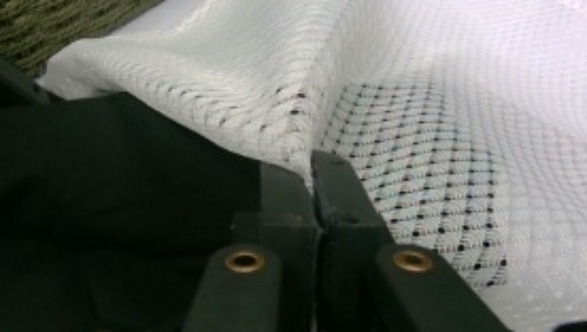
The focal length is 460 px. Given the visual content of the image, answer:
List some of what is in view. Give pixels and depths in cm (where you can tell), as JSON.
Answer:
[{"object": "black garment", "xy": [45, 186], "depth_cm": 18.3}, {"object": "mesh bag", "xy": [473, 67]}]

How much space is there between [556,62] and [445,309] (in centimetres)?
26.9

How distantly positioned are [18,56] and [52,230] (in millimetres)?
147

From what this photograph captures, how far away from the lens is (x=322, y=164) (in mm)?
121

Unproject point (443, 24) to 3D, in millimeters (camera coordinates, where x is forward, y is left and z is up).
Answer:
(303, -96, 91)

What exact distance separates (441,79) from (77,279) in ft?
0.730

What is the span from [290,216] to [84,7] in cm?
26.6

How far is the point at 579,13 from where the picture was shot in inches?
11.92

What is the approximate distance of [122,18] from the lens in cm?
31.5

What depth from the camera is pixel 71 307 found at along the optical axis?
0.609 ft

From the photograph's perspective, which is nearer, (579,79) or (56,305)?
(56,305)

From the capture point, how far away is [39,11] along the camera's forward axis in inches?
10.55

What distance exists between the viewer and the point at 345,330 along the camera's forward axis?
0.281ft

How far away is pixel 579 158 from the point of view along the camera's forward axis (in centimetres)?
25.0

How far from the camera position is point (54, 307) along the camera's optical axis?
183 mm

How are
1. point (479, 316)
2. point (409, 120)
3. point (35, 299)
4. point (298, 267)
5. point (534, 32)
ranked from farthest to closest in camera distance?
point (534, 32) > point (409, 120) > point (35, 299) > point (298, 267) > point (479, 316)

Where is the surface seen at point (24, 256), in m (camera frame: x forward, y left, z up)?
(0.186, 0.113, -0.038)

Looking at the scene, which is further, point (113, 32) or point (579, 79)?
point (113, 32)
